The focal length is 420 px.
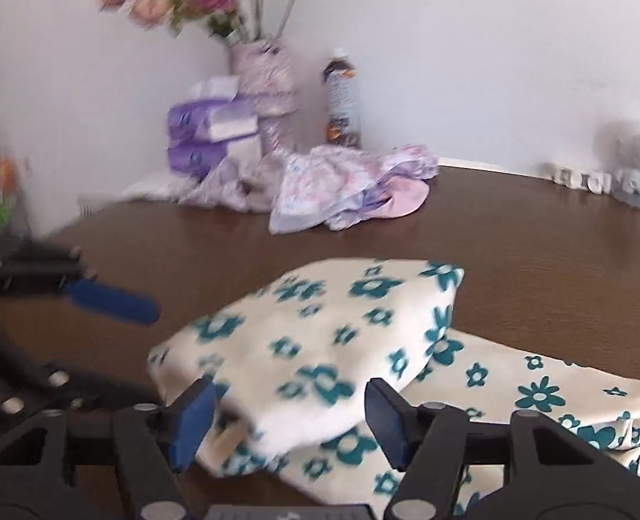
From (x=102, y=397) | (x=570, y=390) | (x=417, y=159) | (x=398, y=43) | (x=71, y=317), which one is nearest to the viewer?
(x=102, y=397)

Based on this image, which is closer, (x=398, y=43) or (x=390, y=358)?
(x=390, y=358)

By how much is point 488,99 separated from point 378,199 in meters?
0.339

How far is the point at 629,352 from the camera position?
10.15 inches

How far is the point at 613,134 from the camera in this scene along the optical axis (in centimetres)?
58.0

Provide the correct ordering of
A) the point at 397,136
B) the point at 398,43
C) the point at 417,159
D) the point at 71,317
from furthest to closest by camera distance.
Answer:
the point at 397,136 > the point at 398,43 > the point at 417,159 > the point at 71,317

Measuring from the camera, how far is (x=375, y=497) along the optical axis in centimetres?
17.2

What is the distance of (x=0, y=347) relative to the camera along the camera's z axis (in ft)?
0.458

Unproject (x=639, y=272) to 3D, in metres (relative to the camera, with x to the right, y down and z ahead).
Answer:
(0.339, 0.008, 0.362)

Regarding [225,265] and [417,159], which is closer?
[225,265]

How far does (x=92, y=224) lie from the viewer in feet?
1.913

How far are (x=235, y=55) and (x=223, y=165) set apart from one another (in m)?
0.295

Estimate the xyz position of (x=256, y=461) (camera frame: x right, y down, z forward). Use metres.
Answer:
(-0.027, 0.088, 0.171)

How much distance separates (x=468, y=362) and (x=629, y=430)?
110 mm

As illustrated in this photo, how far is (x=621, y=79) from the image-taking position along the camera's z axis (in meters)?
0.533

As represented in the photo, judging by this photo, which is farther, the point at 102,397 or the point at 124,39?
the point at 124,39

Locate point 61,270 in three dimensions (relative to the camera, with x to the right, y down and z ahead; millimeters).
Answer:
(-149, 5, 216)

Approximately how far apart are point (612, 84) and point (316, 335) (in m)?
0.675

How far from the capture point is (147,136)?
1086mm

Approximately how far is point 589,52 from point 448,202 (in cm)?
38.2

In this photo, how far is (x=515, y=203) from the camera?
0.553 m

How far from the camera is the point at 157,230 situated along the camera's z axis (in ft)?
1.757

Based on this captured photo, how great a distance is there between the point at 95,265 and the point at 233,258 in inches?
6.72
